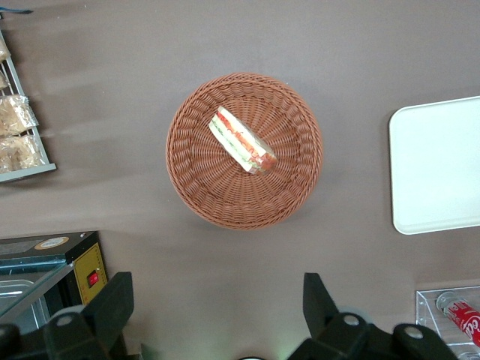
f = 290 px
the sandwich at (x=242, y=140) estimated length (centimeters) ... 13.8
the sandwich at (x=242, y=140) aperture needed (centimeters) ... 5.3
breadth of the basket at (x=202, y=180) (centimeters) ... 29.1
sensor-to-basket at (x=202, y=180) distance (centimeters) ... 59.9
